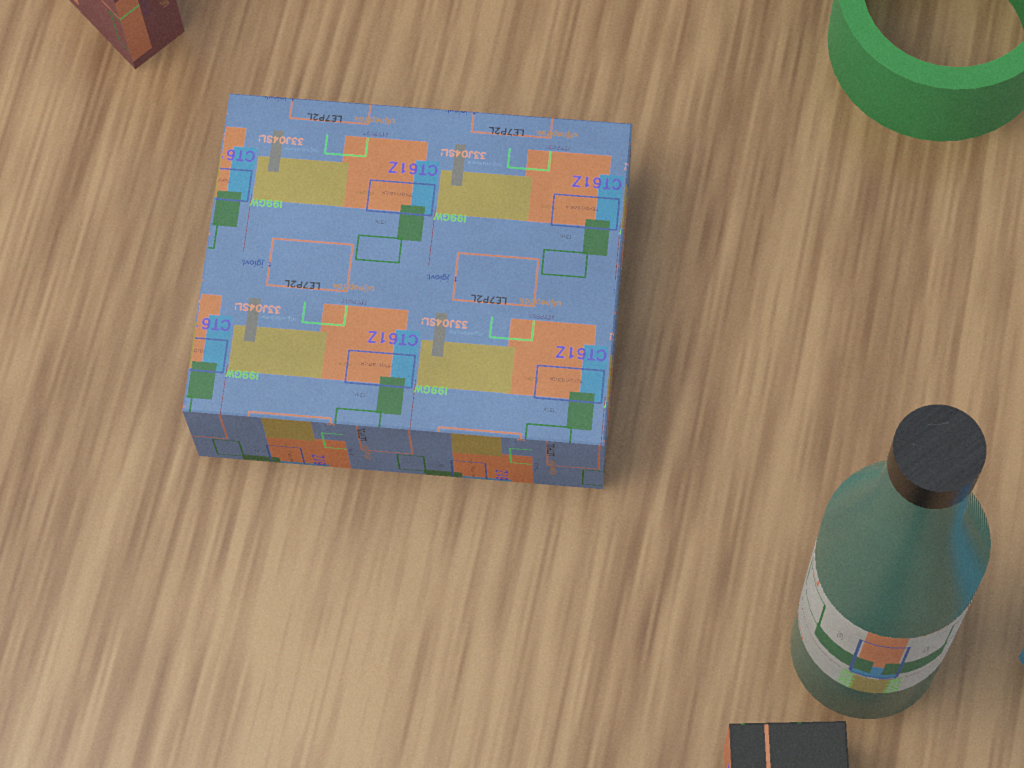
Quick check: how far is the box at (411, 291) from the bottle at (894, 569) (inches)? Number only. 10.1
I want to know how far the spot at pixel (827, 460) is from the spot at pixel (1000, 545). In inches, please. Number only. 3.1
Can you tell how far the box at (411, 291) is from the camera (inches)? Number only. 42.5
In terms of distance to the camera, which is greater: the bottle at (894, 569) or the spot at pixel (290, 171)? spot at pixel (290, 171)
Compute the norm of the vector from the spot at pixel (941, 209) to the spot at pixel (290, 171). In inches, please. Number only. 11.0
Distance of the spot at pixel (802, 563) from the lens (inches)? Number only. 42.9
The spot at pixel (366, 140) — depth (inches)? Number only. 43.4
